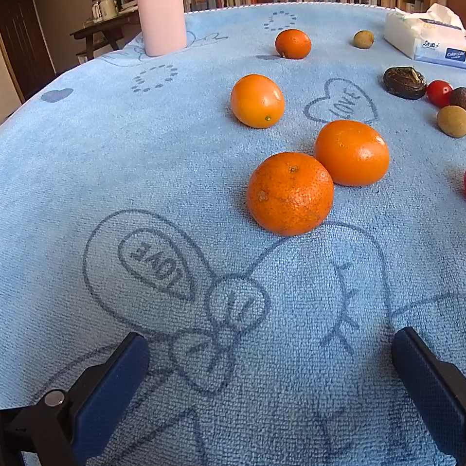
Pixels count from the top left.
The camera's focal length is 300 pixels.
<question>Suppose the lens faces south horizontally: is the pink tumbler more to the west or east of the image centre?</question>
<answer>east</answer>
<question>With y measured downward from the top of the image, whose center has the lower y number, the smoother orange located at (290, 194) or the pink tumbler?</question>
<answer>the pink tumbler</answer>
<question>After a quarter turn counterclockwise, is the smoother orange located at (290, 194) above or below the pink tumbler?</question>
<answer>above</answer>
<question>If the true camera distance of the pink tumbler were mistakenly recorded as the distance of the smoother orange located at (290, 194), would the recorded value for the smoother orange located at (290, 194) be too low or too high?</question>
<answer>too high</answer>
